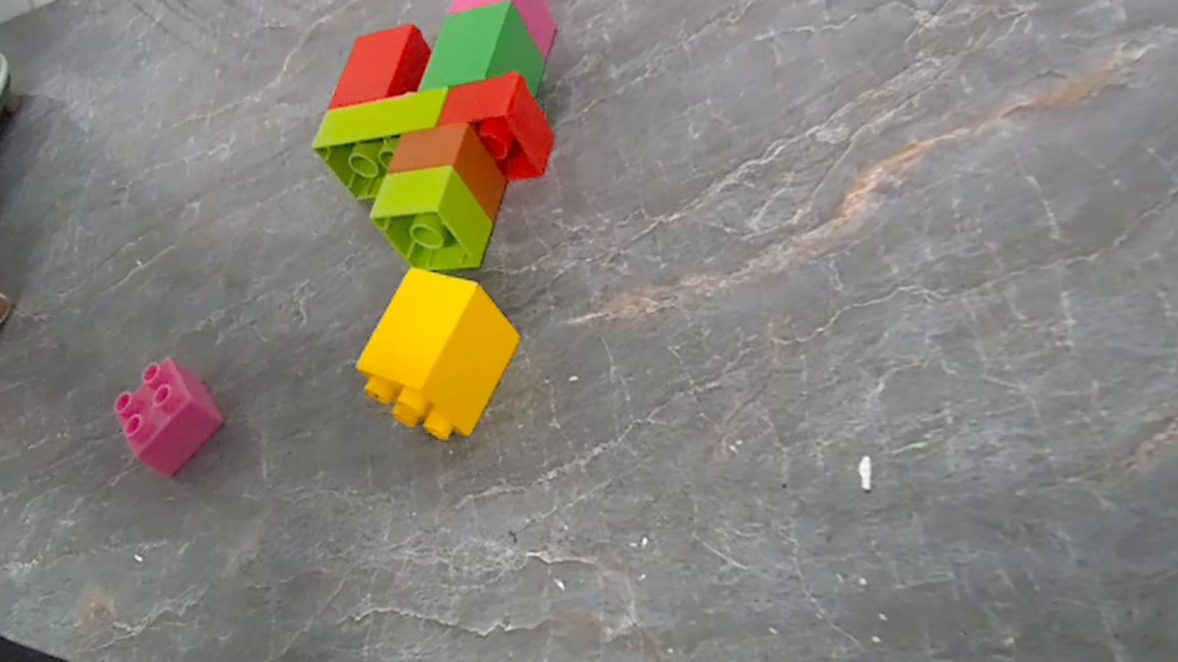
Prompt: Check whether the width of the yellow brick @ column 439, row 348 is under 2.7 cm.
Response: no

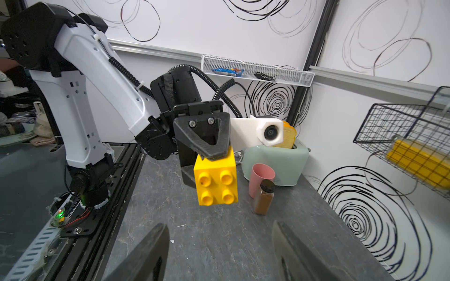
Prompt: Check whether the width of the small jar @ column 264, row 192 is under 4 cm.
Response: no

